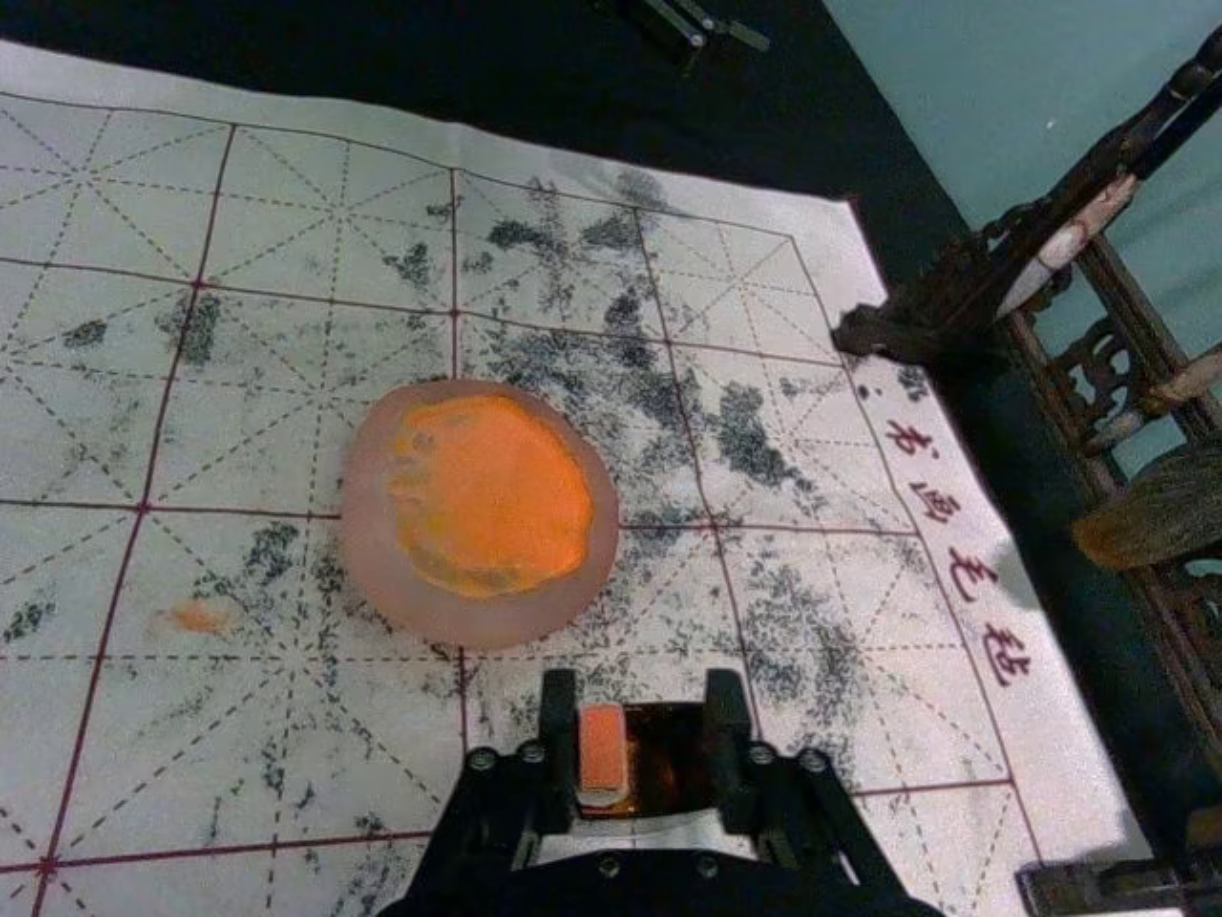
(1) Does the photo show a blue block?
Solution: No
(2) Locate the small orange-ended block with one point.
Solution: [606, 751]
